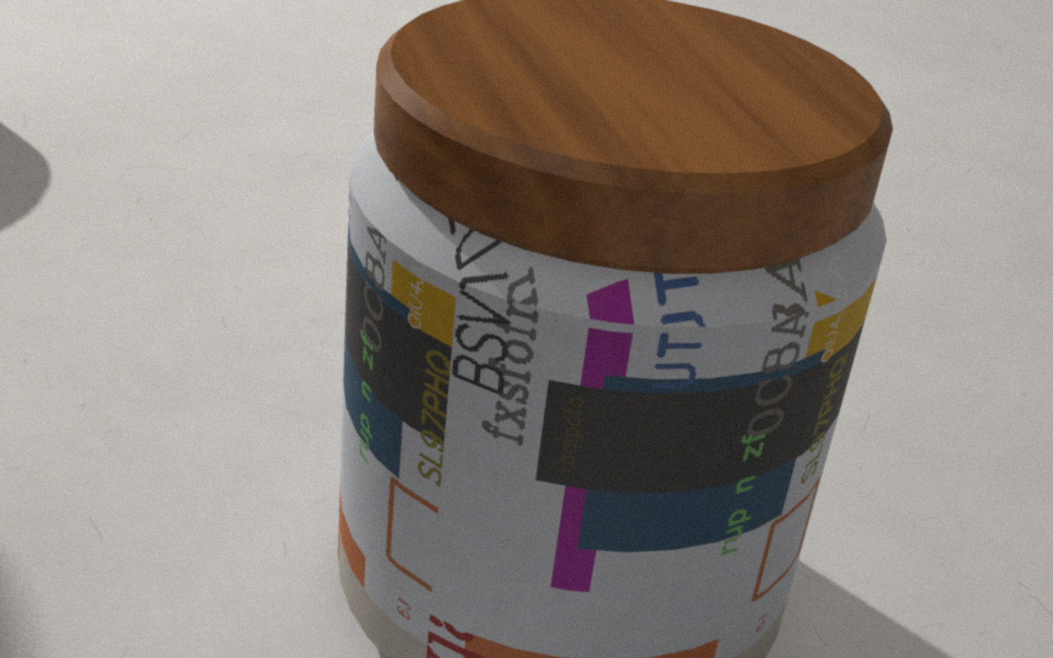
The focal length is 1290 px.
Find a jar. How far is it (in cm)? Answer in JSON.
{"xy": [597, 326], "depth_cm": 17.2}
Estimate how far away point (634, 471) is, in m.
0.184
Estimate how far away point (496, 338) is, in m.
0.177
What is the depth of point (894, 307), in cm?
35.9
